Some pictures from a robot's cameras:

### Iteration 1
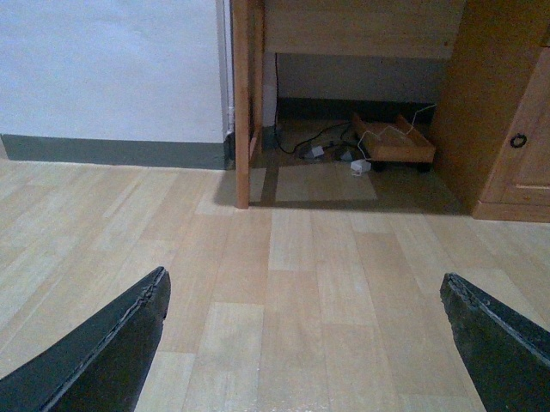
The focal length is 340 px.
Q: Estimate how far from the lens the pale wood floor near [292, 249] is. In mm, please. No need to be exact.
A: Roughly 959 millimetres.
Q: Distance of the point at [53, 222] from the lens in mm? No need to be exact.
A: Roughly 1032 millimetres.

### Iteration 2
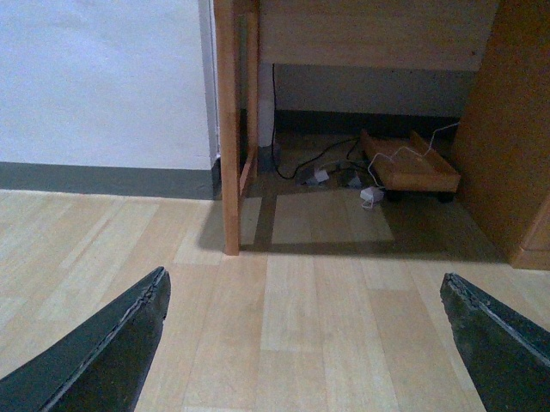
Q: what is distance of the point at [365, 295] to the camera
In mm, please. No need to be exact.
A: Roughly 812 millimetres.
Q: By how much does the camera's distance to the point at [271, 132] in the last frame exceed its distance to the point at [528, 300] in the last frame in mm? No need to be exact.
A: Roughly 474 millimetres.
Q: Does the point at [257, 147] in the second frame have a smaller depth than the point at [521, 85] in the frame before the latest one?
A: No.
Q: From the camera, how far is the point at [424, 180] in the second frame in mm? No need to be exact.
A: Roughly 1149 millimetres.
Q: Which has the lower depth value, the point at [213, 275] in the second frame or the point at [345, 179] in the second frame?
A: The point at [213, 275] in the second frame.
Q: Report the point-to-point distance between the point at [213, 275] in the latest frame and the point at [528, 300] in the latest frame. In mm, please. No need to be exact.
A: Roughly 760 millimetres.
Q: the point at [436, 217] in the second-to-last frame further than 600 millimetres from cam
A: Yes.
